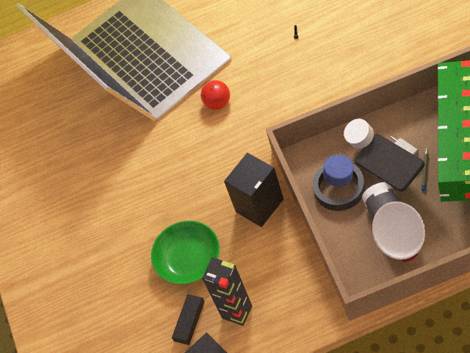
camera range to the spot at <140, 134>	2.2 meters
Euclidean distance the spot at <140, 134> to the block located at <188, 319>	0.4 meters
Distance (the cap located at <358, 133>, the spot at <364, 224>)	0.2 meters
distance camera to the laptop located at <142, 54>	2.3 meters
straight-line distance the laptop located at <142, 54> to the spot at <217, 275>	0.7 meters
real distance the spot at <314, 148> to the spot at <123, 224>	0.4 meters
